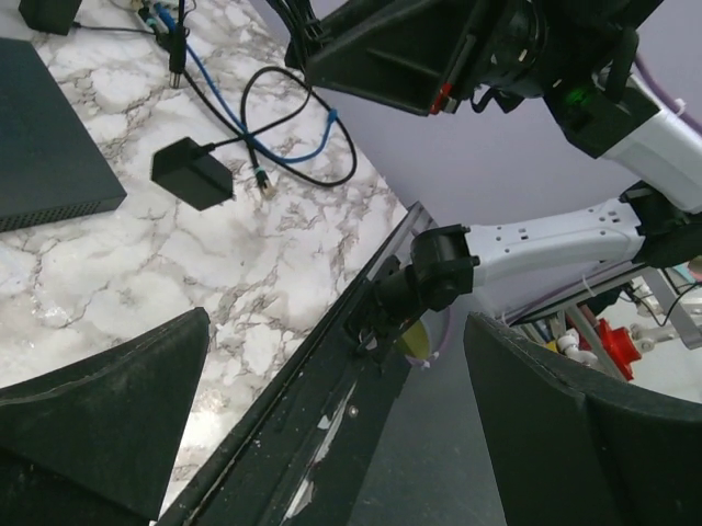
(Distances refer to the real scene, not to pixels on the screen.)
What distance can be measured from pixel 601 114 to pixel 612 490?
320mm

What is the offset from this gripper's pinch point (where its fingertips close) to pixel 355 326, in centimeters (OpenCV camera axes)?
(0.9, 5.3, 38.6)

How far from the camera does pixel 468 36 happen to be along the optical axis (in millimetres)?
236

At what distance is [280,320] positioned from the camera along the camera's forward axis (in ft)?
1.511

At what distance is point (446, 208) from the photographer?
2.736 feet

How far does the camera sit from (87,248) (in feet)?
1.135

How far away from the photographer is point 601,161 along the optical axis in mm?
698

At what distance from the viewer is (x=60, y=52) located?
414mm

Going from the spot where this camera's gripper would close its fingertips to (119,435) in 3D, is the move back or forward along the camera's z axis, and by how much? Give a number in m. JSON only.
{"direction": "back", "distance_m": 0.055}

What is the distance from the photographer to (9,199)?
296mm

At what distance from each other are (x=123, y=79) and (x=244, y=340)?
30.9cm

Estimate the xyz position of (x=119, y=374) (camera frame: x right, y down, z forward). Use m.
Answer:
(-0.051, 0.023, 0.093)

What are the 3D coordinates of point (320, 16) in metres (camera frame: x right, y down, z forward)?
(-0.058, -0.438, 0.742)

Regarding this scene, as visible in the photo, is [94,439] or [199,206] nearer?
[94,439]

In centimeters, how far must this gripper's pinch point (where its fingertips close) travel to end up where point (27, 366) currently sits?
25.3

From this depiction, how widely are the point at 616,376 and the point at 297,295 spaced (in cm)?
126.1

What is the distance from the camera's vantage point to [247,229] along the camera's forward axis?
487 millimetres

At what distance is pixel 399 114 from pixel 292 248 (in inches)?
15.23

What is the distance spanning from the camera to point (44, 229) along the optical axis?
1.076 feet

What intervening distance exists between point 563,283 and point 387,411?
47.6cm

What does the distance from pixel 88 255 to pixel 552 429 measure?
1.198 ft

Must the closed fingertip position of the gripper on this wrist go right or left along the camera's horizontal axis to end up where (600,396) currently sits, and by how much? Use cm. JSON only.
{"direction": "right", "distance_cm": 5.0}

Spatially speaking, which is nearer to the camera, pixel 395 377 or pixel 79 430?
pixel 79 430

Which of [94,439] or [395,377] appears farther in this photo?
[395,377]

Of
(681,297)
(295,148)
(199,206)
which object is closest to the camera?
(199,206)

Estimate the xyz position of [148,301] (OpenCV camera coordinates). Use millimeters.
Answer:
(-174, 29, 363)

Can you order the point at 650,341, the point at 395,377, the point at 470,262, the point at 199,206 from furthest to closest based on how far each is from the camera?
the point at 650,341, the point at 395,377, the point at 470,262, the point at 199,206
